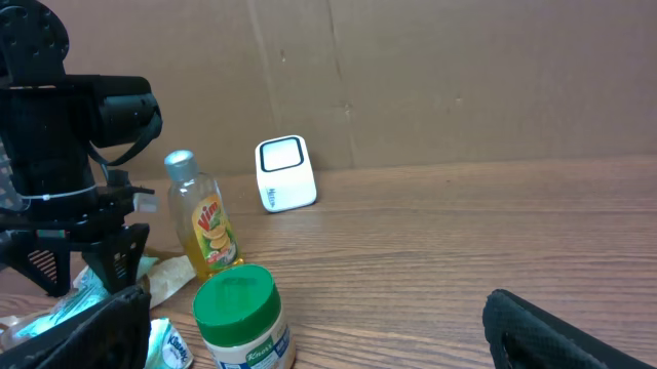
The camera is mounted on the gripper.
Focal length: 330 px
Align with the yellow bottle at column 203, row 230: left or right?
Left, as far as I can tell.

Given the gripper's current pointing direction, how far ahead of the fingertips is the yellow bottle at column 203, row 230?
About 24.4 cm.

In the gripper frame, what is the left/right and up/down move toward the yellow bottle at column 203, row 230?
Shift 13.8 cm left and 13.1 cm down.

